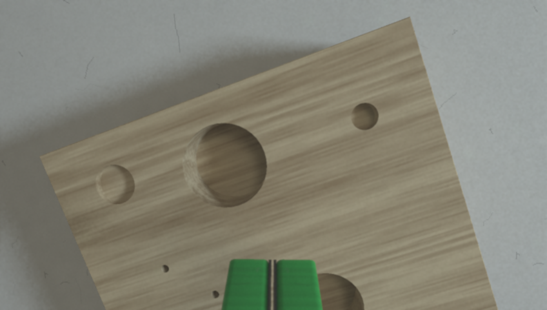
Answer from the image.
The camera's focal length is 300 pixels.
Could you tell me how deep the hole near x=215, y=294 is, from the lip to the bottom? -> 0.6cm
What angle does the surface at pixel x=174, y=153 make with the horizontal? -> 0 degrees
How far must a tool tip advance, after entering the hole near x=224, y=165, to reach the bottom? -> 2.4cm
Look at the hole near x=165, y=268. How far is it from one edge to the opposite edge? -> 0.5cm
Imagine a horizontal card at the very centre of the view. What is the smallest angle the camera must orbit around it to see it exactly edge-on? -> 83 degrees
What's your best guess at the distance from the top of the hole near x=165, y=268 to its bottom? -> 0.6cm
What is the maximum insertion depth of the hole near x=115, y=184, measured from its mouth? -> 0.4cm
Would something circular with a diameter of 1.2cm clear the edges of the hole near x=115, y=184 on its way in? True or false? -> true
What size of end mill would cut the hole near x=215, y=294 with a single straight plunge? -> 0.5cm
